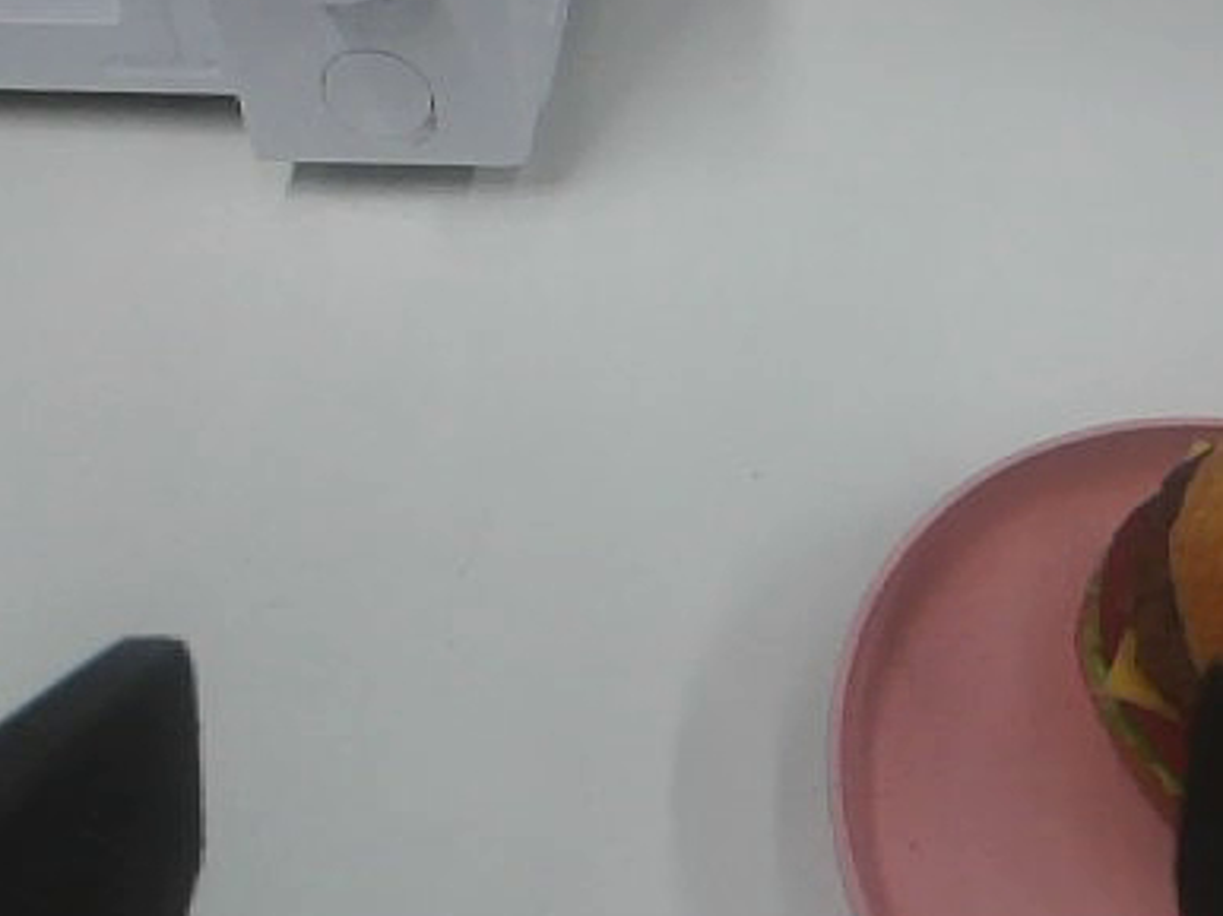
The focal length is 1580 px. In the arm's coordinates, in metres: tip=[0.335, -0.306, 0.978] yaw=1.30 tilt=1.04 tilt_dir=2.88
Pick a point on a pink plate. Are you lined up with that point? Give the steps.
Pink plate: pixel (977, 740)
Spot straight below the gripper: below the image
Gap right in the image ~ 0.067 m
Gap up in the image ~ 0.109 m
Image right, in the arm's axes = (cos(yaw), sin(yaw)) = (cos(1.30), sin(1.30)) = (0.267, 0.964)
Image up, in the arm's axes = (-sin(yaw), cos(yaw)) = (-0.964, 0.267)
Move = gap right * image right + gap up * image up = 0.067 * (0.267, 0.964) + 0.109 * (-0.964, 0.267) = (-0.087, 0.094) m
New position = tip + move = (0.335, -0.306) + (-0.087, 0.094) = (0.248, -0.212) m
Length of the move = sqrt((-0.087)**2 + 0.094**2) = 0.128 m
Lined up (within 0.02 m)? 0.128 >= 0.02, so no
